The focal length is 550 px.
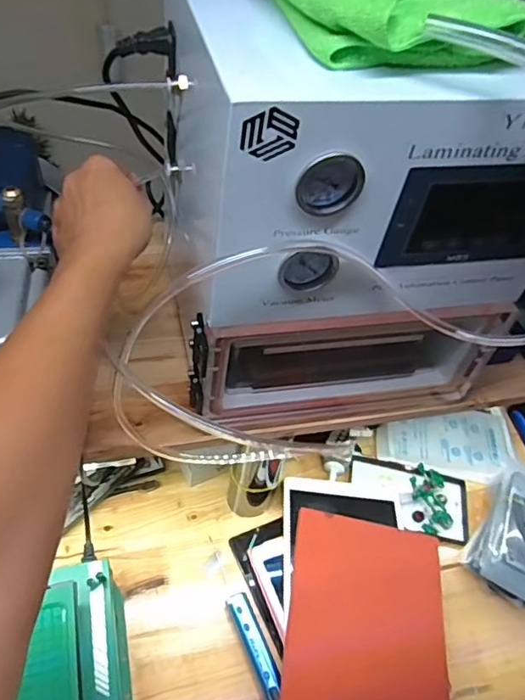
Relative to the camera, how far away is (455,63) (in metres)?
0.357

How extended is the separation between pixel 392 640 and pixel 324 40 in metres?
0.652

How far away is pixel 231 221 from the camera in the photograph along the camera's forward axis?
0.363 meters

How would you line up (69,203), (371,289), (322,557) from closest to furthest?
(69,203) < (371,289) < (322,557)

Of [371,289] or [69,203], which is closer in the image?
[69,203]

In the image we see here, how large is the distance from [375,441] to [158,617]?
419 millimetres

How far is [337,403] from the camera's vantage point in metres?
0.573

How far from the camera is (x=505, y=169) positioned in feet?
1.259

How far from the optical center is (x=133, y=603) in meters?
0.697

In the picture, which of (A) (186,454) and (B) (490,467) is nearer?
(A) (186,454)

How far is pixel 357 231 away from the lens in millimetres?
397

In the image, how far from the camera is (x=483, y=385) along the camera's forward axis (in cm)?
61.8

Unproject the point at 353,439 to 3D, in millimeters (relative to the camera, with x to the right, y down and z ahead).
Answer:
(141, 140, 883)

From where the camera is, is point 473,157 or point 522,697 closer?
point 473,157

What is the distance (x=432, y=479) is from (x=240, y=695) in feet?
1.316

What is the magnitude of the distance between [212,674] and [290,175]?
595 millimetres

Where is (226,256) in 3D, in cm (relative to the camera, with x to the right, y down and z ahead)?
(-2.6, -6.5, 38.4)

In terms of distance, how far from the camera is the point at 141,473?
81.0 cm

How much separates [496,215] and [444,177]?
6.6 cm

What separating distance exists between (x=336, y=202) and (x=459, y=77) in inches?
4.04

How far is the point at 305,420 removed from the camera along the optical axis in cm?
56.5

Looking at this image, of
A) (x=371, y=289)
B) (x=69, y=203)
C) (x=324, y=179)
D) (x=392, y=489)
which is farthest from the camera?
(x=392, y=489)

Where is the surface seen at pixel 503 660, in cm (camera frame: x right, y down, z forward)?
(30.0, 38.8, 71.1)
